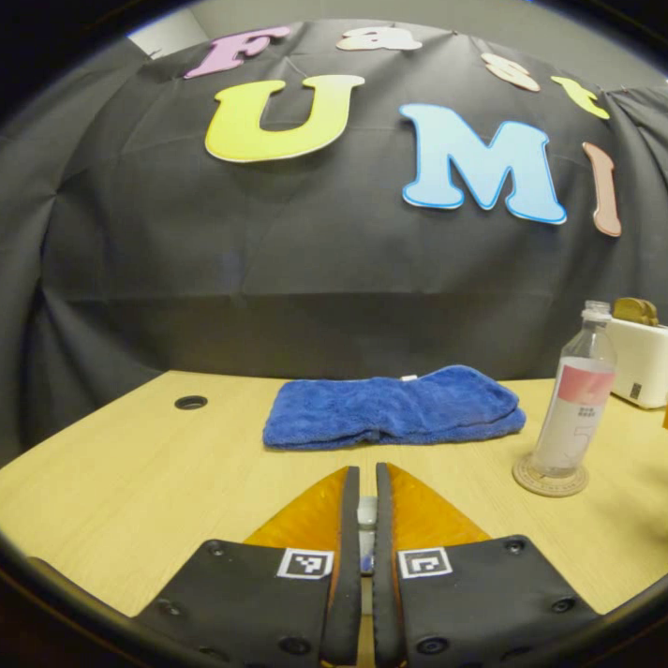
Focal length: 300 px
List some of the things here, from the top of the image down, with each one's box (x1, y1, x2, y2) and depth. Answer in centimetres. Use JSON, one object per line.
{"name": "blue letter M", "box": [399, 104, 566, 225], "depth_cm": 50.3}
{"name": "clear plastic bottle", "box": [530, 301, 616, 478], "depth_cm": 21.9}
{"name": "blue towel", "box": [263, 365, 526, 450], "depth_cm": 41.3}
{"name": "round wooden coaster", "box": [512, 453, 588, 497], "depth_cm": 26.6}

